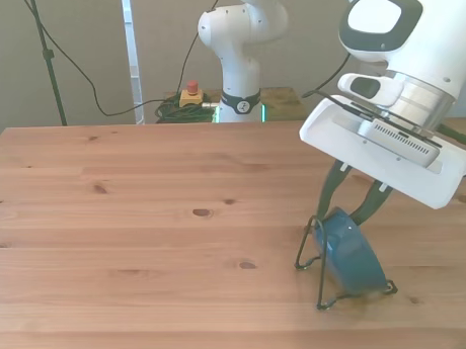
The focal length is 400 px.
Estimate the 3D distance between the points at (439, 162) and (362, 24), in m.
0.195
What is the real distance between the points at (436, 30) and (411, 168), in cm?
16.2
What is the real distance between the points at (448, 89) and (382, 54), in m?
0.087
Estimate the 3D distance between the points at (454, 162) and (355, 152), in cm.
11.0
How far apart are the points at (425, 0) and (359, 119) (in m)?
0.156
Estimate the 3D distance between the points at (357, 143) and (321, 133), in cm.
4.5
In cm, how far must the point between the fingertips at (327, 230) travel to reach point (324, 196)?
5.1
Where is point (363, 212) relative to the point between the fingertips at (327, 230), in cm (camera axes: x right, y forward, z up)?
3.6, -2.7, 2.8
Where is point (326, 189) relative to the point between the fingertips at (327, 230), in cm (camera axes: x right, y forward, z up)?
-0.8, -1.7, 5.7
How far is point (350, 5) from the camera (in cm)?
53.1
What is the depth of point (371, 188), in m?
0.519
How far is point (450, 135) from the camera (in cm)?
48.3
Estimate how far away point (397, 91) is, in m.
0.463
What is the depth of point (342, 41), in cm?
53.9
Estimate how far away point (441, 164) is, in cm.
48.1
